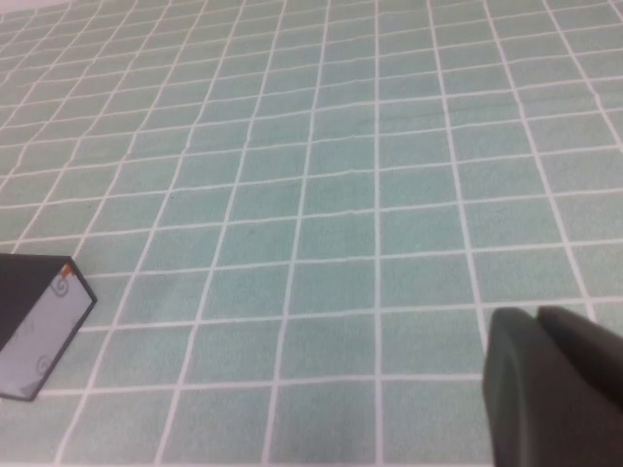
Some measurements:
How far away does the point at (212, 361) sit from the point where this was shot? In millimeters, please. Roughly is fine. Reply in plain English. In camera coordinates, the point at (212, 361) has a depth of 298 mm.
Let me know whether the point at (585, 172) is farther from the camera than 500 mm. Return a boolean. False
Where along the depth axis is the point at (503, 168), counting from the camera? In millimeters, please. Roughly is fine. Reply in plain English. The image puts the point at (503, 168) at a depth of 366 mm.
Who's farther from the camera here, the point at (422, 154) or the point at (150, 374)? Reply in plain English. When the point at (422, 154) and the point at (150, 374) are compared by camera distance, the farther is the point at (422, 154).
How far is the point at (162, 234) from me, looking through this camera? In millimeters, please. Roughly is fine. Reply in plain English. The depth of the point at (162, 234) is 382 mm.
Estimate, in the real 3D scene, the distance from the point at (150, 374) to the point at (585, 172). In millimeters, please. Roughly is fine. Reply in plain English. As the crow flies, the point at (150, 374) to the point at (585, 172) is 269 mm.
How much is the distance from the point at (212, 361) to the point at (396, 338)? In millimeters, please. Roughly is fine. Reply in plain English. From the point at (212, 361) to the point at (396, 338) it is 93 mm.
